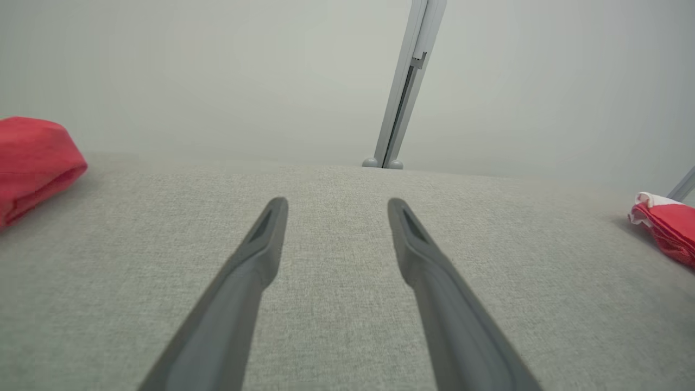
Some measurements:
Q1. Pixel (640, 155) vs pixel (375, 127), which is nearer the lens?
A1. Of pixel (375, 127) and pixel (640, 155), the one nearer the lens is pixel (375, 127).

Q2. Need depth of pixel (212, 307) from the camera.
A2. From where the picture was taken, pixel (212, 307) is about 2.4 inches away.

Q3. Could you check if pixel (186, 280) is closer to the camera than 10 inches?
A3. Yes.

